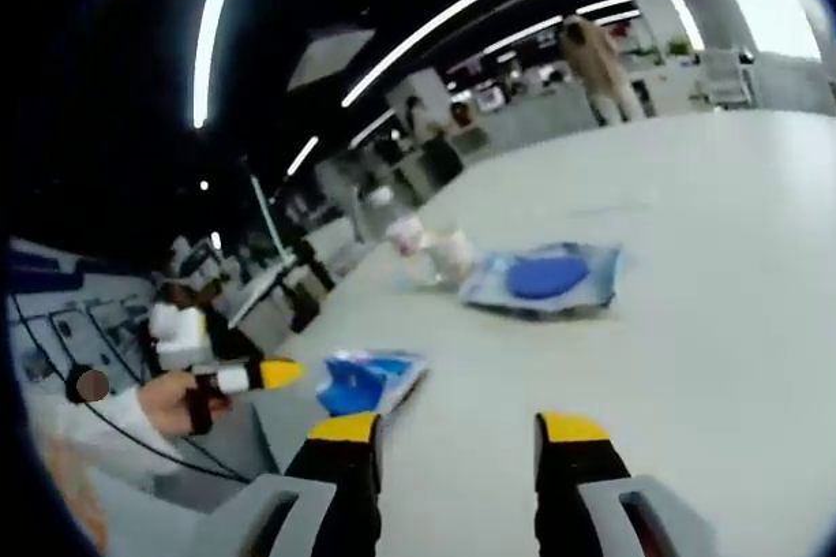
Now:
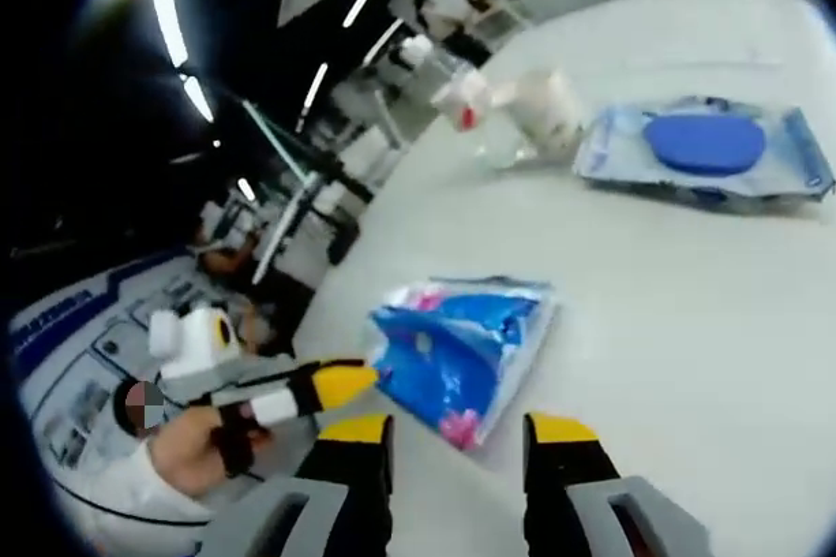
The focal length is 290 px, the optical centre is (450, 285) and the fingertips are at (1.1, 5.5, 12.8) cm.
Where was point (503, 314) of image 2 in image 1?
[399, 369]
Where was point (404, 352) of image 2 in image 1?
[340, 387]
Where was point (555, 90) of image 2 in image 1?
[456, 242]
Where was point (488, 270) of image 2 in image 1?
[397, 349]
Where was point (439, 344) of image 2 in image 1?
[362, 383]
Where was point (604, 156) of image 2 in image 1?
[478, 286]
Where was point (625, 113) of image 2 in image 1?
[503, 257]
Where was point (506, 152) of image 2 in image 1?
[426, 275]
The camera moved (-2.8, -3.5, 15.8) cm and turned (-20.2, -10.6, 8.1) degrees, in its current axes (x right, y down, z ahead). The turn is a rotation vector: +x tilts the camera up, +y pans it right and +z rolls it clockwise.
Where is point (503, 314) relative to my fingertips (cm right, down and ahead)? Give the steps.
Match in image 1: (399, 369)
Lens distortion: too large to triangulate
Depth ~ 17.2 cm
Right of the camera = (x - centre x) * depth / focal length = (503 - 450) * 17.2 / 290 = 3.1 cm
Down from the camera = (y - centre y) * depth / focal length = (314 - 285) * 17.2 / 290 = 1.7 cm
From the fingertips = (right, down, depth) - fingertips = (3.1, 1.7, 17.2) - (1.1, 5.5, 12.8) = (2.0, -3.8, 4.4) cm
Would the fingertips close on that exact spot? no
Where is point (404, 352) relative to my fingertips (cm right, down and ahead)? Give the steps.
Match in image 1: (340, 387)
Lens distortion: too large to triangulate
Depth ~ 21.4 cm
Right of the camera ~ -3.5 cm
Down from the camera ~ 5.1 cm
From the fingertips = (right, down, depth) - fingertips = (-3.5, 5.1, 21.4) - (1.1, 5.5, 12.8) = (-4.6, -0.4, 8.6) cm
Would the fingertips close on that exact spot? no
